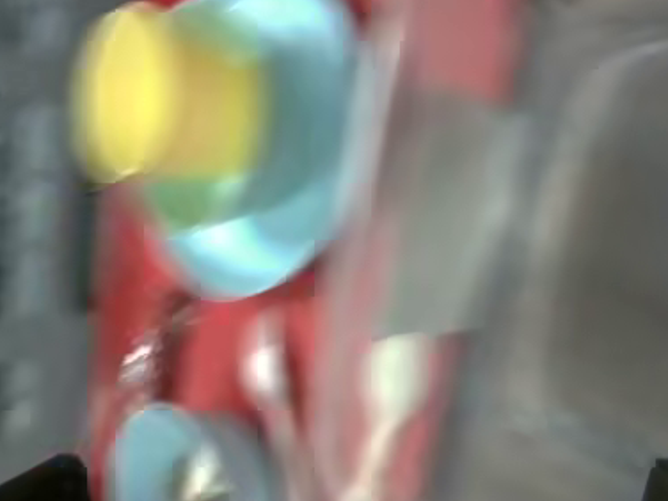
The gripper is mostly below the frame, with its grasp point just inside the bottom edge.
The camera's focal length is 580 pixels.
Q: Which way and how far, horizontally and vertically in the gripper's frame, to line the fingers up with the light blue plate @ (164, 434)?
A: left: 13.1 centimeters; down: 17.5 centimeters
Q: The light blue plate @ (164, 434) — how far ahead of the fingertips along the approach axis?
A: 21.9 centimeters
